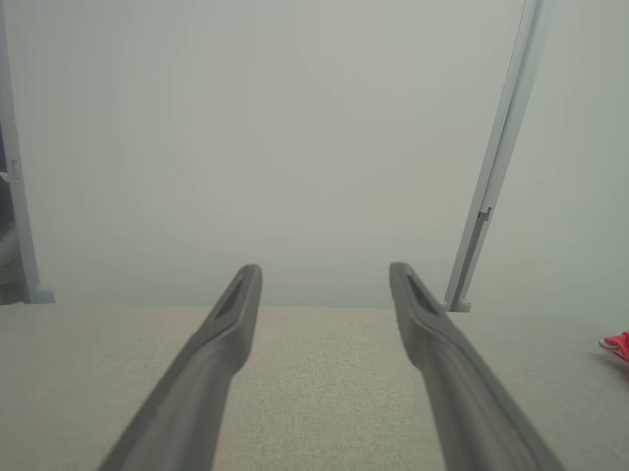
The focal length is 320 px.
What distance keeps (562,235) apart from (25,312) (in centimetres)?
109.5

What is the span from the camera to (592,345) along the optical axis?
1.484 ft

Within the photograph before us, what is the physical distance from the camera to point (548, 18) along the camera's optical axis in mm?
635

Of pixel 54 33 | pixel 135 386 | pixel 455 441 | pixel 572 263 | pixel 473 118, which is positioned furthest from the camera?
pixel 572 263

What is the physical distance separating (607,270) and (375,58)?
86.1 cm

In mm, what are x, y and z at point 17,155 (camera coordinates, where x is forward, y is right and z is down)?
(600, -545, -148)

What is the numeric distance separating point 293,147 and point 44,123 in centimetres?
44.7

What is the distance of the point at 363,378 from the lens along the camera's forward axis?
1.074ft

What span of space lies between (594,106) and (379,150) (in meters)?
0.526

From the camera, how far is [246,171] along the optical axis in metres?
0.663

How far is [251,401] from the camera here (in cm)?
28.5

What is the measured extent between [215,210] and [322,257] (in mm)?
253

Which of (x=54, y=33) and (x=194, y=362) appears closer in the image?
(x=194, y=362)

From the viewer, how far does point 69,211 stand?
2.104 feet

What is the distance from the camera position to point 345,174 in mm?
695

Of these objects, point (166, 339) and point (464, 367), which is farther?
point (166, 339)

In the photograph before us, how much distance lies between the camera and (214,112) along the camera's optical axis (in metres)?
0.623

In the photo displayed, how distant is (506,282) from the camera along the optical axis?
84.0cm

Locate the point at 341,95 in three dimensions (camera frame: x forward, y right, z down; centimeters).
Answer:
(64.5, 5.3, -27.8)

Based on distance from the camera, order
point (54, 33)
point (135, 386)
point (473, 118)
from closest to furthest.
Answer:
point (135, 386), point (54, 33), point (473, 118)

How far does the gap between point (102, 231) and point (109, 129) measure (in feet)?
0.664

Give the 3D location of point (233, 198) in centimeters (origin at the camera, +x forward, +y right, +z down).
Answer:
(67.7, -16.6, -7.6)

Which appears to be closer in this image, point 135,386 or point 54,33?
point 135,386
